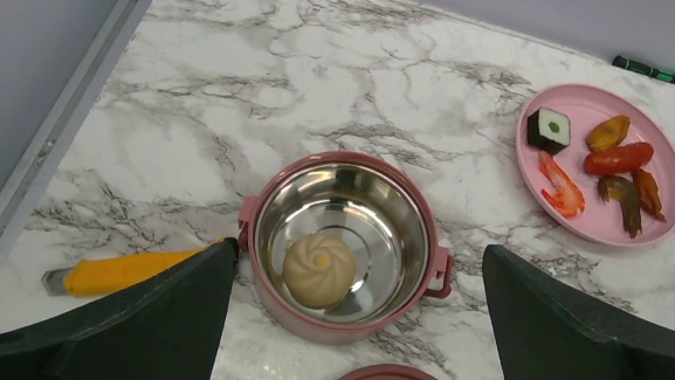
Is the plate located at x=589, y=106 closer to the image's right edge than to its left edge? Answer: Yes
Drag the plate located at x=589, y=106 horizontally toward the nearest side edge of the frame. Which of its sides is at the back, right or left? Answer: Left
